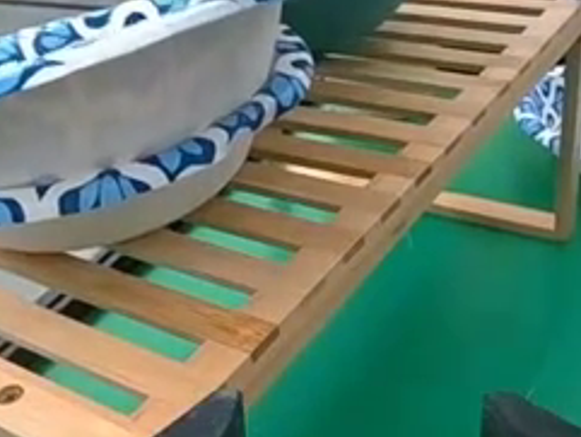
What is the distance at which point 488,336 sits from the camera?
18.16 inches

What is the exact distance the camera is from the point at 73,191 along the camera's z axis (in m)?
0.231

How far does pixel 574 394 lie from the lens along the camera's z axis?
0.414 meters

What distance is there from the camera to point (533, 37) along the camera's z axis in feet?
1.317

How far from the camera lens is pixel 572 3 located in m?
0.432

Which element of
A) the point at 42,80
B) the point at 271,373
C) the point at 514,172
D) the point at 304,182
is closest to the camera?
the point at 42,80

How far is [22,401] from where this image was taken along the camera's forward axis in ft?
0.723

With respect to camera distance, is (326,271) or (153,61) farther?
(326,271)

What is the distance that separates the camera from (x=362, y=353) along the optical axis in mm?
464

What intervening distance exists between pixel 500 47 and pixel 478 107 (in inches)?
2.74

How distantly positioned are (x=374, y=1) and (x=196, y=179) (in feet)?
0.580

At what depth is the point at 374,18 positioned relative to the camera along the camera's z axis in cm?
40.4

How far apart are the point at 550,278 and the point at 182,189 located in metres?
0.317

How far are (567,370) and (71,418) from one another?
0.308 metres

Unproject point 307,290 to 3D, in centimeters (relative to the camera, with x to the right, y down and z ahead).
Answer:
(0.5, 2.4, 25.0)

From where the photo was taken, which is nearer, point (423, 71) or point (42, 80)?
point (42, 80)

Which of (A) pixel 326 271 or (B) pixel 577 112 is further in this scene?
(B) pixel 577 112

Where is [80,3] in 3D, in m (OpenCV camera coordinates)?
(-1.006, -1.020, 3.846)

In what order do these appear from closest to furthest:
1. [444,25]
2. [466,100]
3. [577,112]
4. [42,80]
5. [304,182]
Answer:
[42,80]
[304,182]
[466,100]
[444,25]
[577,112]

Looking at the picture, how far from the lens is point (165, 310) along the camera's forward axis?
0.818ft

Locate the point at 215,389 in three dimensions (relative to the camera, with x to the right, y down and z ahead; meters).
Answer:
(-0.021, 0.049, 0.218)

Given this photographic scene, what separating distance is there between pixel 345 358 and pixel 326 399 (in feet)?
0.110

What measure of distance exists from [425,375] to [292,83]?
22.8 centimetres
